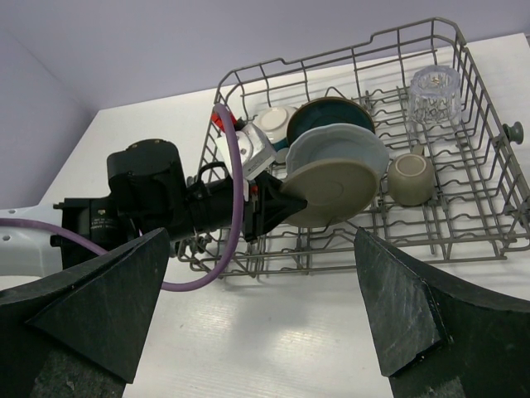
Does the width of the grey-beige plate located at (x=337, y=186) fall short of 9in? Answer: yes
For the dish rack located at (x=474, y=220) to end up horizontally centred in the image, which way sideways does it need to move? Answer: left
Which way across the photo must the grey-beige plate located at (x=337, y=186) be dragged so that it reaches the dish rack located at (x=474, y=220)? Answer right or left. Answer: right
